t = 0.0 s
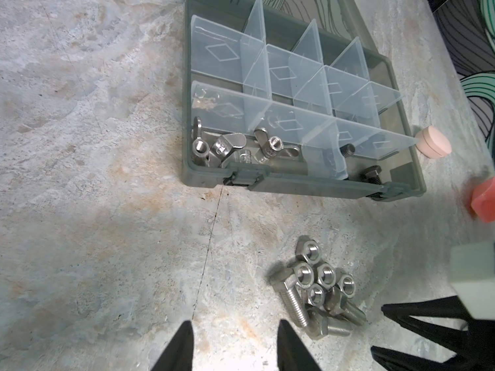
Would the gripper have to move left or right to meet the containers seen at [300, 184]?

right

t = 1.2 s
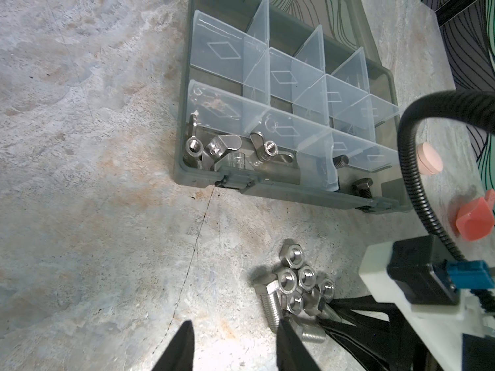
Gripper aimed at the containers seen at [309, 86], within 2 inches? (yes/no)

No.

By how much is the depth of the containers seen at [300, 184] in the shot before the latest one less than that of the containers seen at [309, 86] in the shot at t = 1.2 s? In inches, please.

1.7

